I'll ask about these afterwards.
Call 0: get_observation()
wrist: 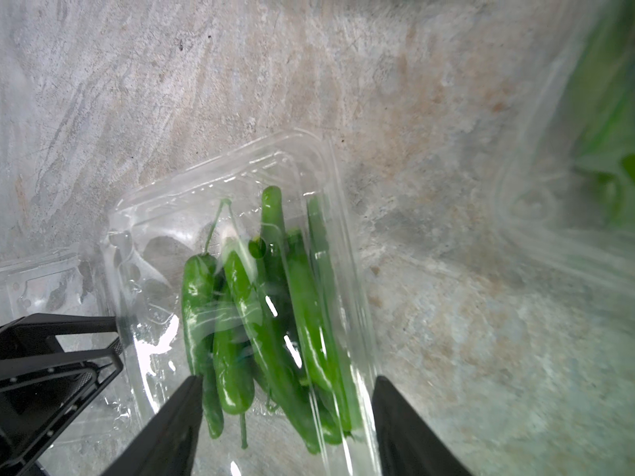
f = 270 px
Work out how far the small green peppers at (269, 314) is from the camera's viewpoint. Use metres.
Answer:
0.139
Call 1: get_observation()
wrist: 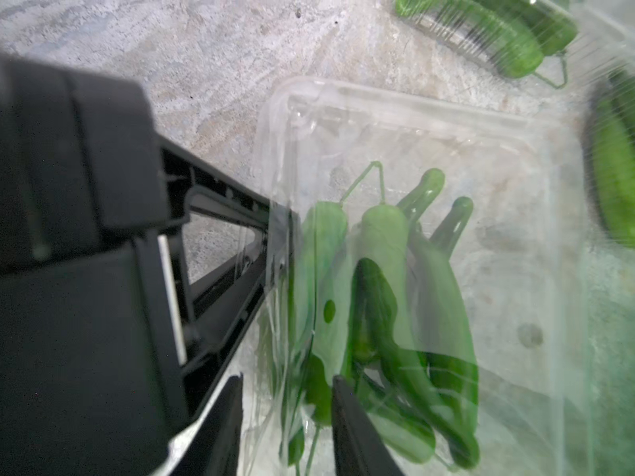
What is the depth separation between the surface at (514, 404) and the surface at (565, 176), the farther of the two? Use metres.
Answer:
0.034
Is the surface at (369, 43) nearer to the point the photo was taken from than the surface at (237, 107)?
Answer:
no
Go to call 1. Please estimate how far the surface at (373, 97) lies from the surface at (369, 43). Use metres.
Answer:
0.040
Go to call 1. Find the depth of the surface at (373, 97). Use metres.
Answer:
0.188
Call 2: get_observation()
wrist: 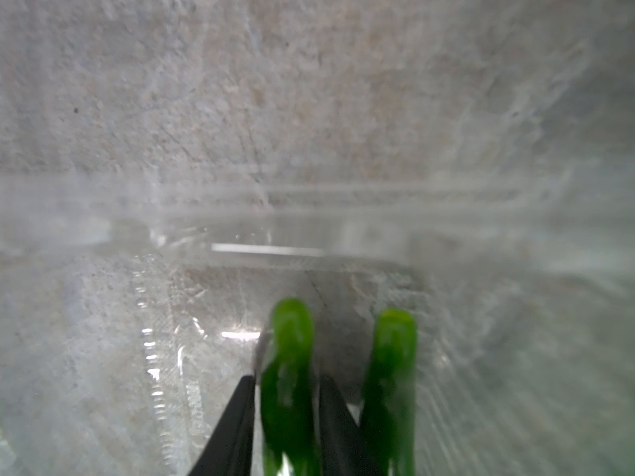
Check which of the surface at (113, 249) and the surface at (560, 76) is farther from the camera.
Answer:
surface at (113, 249)
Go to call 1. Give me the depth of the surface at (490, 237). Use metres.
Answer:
0.192
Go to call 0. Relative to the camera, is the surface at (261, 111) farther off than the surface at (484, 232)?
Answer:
yes
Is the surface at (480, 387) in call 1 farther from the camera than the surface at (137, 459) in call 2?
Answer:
yes
